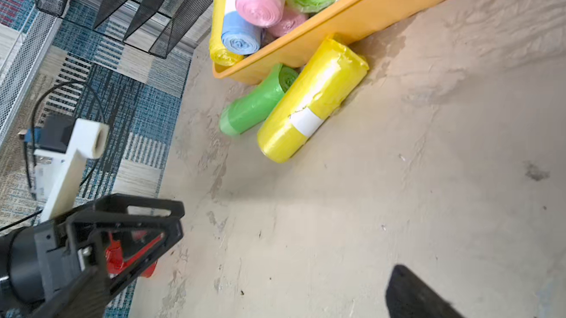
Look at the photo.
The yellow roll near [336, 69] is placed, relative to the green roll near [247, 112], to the right in this shot.
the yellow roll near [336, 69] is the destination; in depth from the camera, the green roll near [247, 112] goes closer
